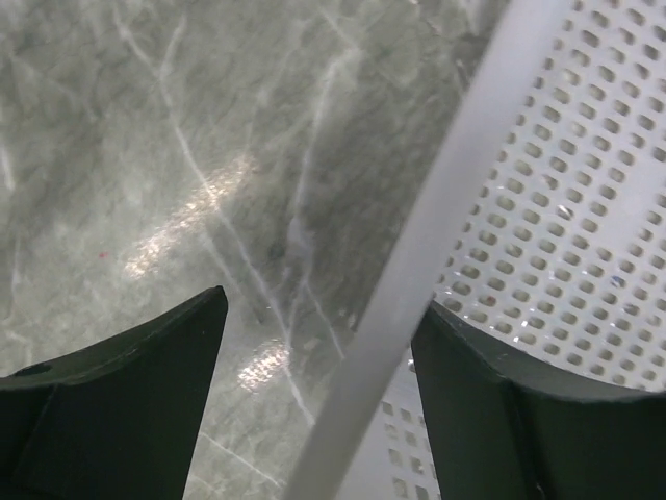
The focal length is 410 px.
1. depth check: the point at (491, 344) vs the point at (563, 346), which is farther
point at (563, 346)
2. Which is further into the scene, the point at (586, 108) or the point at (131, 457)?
point at (586, 108)
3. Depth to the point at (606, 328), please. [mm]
224
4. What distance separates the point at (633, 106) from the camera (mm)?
203
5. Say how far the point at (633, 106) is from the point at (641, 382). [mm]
154
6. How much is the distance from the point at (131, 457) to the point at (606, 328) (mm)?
239
